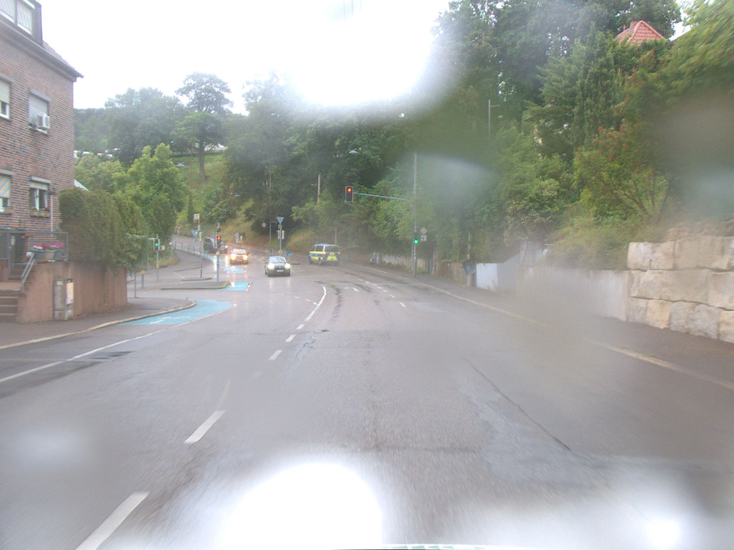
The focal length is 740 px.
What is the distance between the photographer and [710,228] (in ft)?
54.8

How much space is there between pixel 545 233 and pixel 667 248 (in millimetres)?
16669

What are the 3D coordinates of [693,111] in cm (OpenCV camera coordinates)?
(839, -401, 1876)

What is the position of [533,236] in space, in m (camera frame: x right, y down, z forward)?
(7.76, -1.72, 34.27)

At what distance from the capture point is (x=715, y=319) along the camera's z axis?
593 inches

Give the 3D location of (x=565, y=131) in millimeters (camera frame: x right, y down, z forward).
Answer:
(11464, -7872, 42337)

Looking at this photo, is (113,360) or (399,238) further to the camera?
(399,238)

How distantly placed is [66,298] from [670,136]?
17132 mm

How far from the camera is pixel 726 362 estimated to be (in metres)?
11.7

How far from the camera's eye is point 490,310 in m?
26.4

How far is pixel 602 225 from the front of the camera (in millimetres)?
25307

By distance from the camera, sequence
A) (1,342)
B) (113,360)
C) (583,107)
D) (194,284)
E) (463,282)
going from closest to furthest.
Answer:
(113,360)
(1,342)
(583,107)
(463,282)
(194,284)

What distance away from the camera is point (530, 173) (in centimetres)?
3473

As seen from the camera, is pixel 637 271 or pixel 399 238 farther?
pixel 399 238

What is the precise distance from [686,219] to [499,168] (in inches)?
647

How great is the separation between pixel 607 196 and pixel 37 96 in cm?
1970

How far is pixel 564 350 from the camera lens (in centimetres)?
1401

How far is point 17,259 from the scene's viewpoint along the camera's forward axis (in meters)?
23.1

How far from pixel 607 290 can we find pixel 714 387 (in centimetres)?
1209

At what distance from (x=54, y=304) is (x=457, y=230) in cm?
3249

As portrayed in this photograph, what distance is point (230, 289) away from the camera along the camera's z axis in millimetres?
45183

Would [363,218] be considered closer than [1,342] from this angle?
No

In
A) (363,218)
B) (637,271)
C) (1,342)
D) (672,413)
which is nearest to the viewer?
(672,413)
